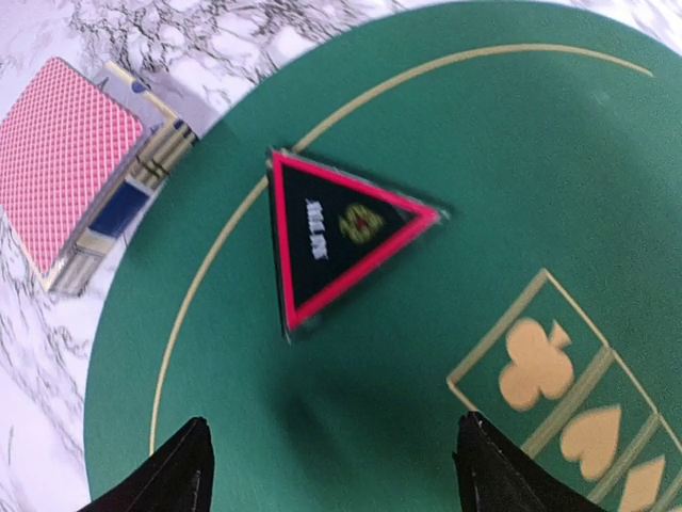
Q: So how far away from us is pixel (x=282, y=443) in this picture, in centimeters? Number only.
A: 11.8
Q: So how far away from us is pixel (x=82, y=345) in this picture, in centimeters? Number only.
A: 13.2
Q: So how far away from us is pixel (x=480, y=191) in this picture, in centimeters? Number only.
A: 12.8
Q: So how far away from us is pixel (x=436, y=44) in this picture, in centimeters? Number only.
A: 14.2
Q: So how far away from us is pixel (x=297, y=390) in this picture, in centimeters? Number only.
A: 12.1
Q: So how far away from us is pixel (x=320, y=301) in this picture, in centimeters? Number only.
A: 11.5
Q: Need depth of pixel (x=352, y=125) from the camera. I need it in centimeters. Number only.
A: 13.7
